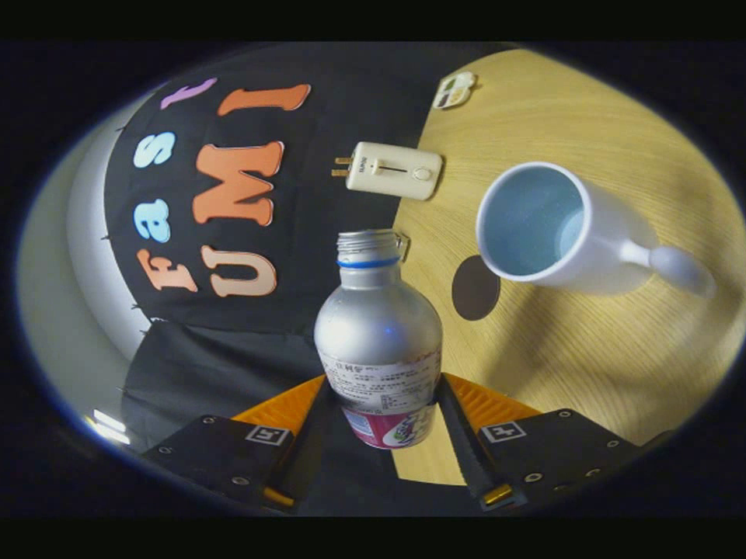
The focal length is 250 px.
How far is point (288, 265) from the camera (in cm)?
99.5
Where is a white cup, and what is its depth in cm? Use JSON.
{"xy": [546, 226], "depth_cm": 15.3}
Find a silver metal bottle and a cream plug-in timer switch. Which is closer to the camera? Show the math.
Silver metal bottle: pixel (378, 334), depth ≈ 9.8 cm
Cream plug-in timer switch: pixel (392, 171), depth ≈ 39.6 cm
Depths: 9.8 < 39.6
Closer to the camera: silver metal bottle
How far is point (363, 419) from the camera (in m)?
0.12
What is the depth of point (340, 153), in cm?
66.5
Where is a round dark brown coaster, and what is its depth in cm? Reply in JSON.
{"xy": [475, 288], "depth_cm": 30.7}
